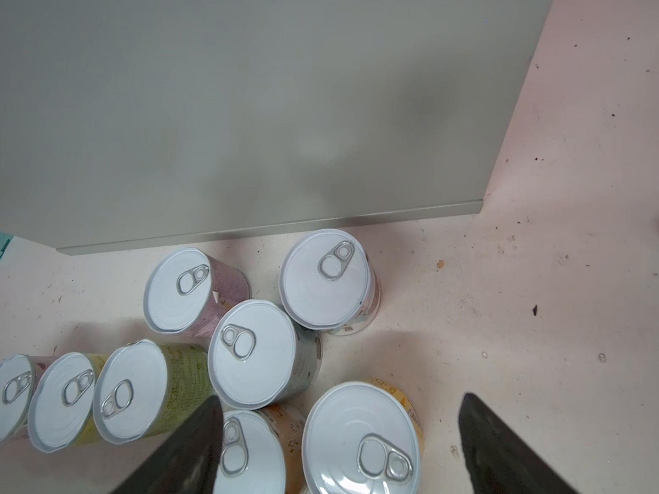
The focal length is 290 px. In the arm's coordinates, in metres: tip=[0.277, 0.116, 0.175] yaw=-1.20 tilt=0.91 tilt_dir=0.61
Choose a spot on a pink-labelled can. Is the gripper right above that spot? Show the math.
Pink-labelled can: pixel (328, 280)
Where the gripper would land: (378, 394)
Gap right in the picture ≈ -0.034 m
Gap up in the picture ≈ 0.073 m
Picture right, in the arm's axes = (cos(yaw), sin(yaw)) = (cos(-1.20), sin(-1.20)) = (0.362, -0.932)
Picture up, in the arm's axes = (-sin(yaw), cos(yaw)) = (0.932, 0.362)
Move = gap right × picture right + gap up × picture up = -0.034 × (0.362, -0.932) + 0.073 × (0.932, 0.362) = (0.056, 0.058) m
New position = tip + move = (0.277, 0.116) + (0.056, 0.058) = (0.333, 0.174) m
Distance to move = √(0.056² + 0.058²) = 0.081 m
Lined up (within 0.02 m)? 0.081 ≥ 0.02, so no
